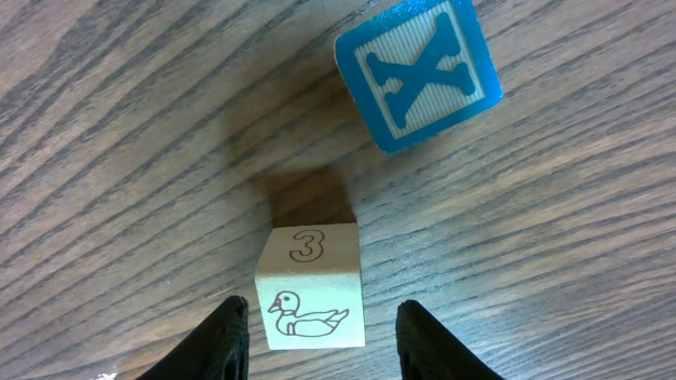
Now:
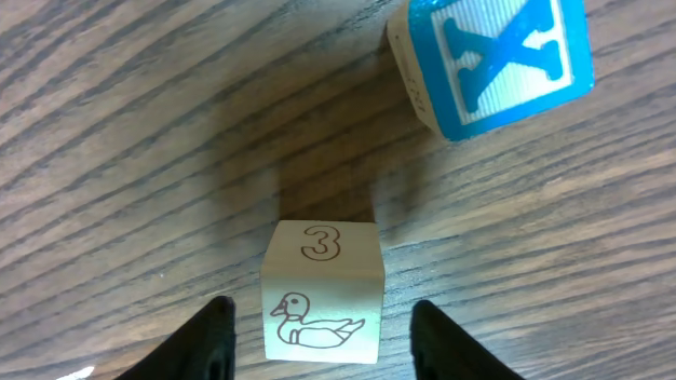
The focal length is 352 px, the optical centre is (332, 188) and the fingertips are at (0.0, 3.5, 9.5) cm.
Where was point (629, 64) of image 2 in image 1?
[559, 63]
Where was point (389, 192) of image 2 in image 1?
[359, 194]
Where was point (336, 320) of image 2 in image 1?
[324, 311]
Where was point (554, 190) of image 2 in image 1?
[507, 181]
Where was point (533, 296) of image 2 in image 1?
[502, 277]
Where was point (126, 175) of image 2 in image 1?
[129, 198]
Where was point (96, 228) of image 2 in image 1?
[108, 245]
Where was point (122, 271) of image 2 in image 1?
[134, 281]
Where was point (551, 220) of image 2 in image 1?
[508, 208]
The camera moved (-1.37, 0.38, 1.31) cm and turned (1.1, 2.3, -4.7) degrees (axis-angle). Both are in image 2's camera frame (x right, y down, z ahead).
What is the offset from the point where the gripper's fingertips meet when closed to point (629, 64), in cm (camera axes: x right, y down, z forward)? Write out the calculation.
Match in image 1: (559, 63)
Lens distortion: small
Without the rotation = (559, 63) rotated by (-1.1, -2.3, 4.7) degrees = (547, 91)
Parallax in x = 547 - 629 = -82 px
Pixels from centre = 547 - 332 = 215 px
Depth = (focal length * move right - pixels from centre * move ahead) / parallax = (352 * (-1.37) - 215 * 1.31) / (-82) = (-482.24 - 281.65) / (-82) = -763.89 / (-82) = 9.3 cm
Right of the camera = (x - centre x) * depth / focal length = (629 - 332) * 9.3 / 352 = 7.8 cm
Down from the camera = (y - centre y) * depth / focal length = (64 - 188) * 9.3 / 352 = -3.3 cm
From the fingertips = (right, down, depth) - fingertips = (7.8, -3.3, 9.3) - (0.0, 3.5, 9.5) = (7.8, -6.8, -0.2) cm
If I closed now, would that point be between the fingertips? no
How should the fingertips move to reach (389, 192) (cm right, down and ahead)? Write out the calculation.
Match in image 1: (359, 194)
Lens distortion: small
Without the rotation = (359, 194) rotated by (-1.1, -2.3, 4.7) degrees = (344, 202)
Parallax in x = 344 - 389 = -45 px
Pixels from centre = 344 - 332 = 12 px
Depth = (focal length * move right - pixels from centre * move ahead) / parallax = (352 * (-1.37) - 12 * 1.31) / (-45) = (-482.24 - 15.72) / (-45) = -497.96 / (-45) = 11.1 cm
Right of the camera = (x - centre x) * depth / focal length = (389 - 332) * 11.1 / 352 = 1.8 cm
Down from the camera = (y - centre y) * depth / focal length = (192 - 188) * 11.1 / 352 = 0.1 cm
From the fingertips = (right, down, depth) - fingertips = (1.8, 0.1, 11.1) - (0.0, 3.5, 9.5) = (1.8, -3.4, 1.6) cm
If I closed now, would that point be between the fingertips? no
